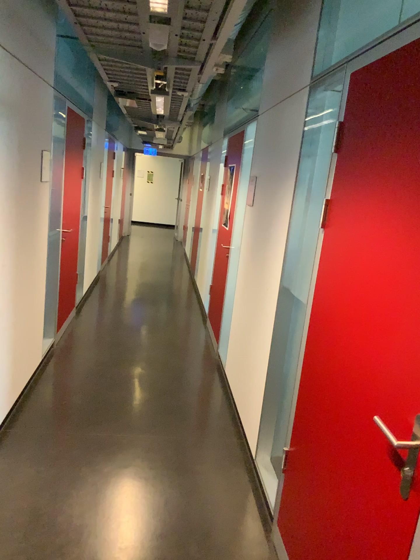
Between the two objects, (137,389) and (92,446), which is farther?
(137,389)

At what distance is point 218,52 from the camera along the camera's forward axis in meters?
2.59

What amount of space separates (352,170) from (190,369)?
8.92 ft

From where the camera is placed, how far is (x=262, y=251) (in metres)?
3.21

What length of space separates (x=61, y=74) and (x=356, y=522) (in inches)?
129

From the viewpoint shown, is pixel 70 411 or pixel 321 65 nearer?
pixel 321 65

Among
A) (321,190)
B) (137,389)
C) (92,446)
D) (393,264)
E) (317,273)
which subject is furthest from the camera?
(137,389)

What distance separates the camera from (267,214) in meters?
3.11

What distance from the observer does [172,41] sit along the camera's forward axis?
242cm

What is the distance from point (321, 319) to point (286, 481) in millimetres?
794

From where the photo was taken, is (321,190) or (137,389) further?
(137,389)

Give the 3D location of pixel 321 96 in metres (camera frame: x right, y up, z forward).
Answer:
(0.56, 0.88, 2.30)

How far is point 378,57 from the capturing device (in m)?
1.54

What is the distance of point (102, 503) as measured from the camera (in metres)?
2.31

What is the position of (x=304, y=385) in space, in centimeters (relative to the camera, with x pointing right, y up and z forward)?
(42, -49, 204)

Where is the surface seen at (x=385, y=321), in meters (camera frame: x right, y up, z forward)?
(0.52, -0.14, 1.38)

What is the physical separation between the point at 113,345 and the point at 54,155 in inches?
73.0

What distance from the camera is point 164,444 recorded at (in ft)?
9.46

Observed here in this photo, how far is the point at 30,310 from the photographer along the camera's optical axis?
9.94 feet

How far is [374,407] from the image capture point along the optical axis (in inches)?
55.4

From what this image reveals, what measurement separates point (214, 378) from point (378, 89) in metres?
2.86

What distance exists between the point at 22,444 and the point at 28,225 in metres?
1.30

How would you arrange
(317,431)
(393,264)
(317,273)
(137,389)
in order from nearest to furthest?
(393,264) → (317,431) → (317,273) → (137,389)
